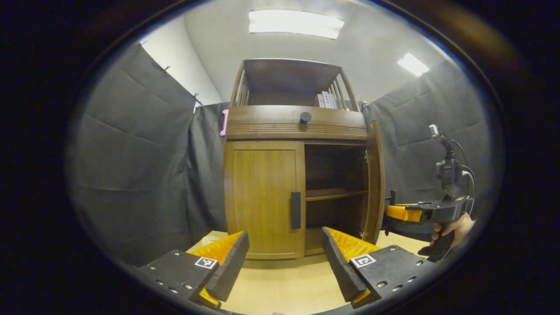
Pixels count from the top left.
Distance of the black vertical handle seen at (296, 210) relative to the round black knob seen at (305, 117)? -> Best guess: 41.0 cm.
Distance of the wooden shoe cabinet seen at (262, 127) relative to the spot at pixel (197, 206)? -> Best guess: 107.9 cm.
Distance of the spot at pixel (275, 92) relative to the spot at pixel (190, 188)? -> Best guess: 124.1 cm.
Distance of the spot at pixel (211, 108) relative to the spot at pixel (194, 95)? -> Best guess: 38.1 cm.
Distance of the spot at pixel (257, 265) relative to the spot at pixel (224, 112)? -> Best guess: 156.7 cm.
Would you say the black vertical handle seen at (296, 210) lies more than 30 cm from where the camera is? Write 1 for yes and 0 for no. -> 1
